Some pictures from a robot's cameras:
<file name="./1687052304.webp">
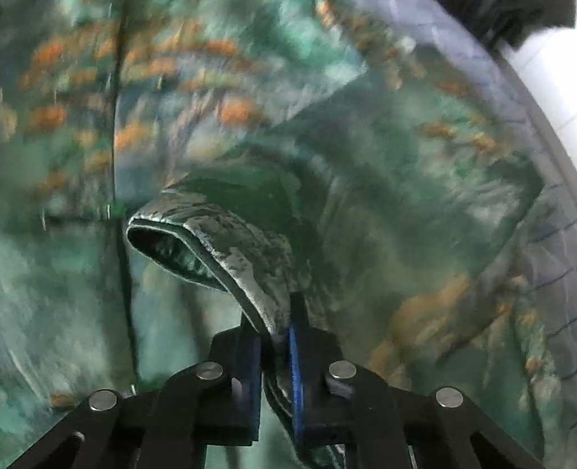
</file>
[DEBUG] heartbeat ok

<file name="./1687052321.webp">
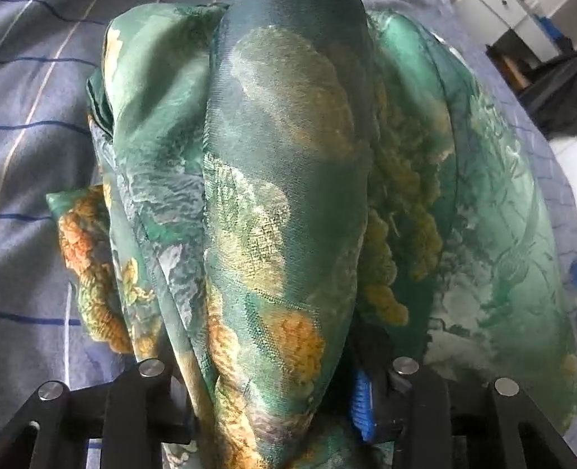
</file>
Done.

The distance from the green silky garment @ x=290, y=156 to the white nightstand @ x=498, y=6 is 1.97 metres.
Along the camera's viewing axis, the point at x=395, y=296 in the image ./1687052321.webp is 0.12 metres out.
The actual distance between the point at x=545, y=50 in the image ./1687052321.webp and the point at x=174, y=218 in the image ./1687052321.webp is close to 2.39 metres.
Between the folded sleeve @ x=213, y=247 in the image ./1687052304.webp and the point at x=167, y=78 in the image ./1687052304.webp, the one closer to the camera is the folded sleeve @ x=213, y=247 in the image ./1687052304.webp.
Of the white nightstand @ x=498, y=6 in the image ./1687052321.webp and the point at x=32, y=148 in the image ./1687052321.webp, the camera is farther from the white nightstand @ x=498, y=6 in the image ./1687052321.webp.
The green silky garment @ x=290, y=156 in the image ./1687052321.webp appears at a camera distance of 0.07 metres.
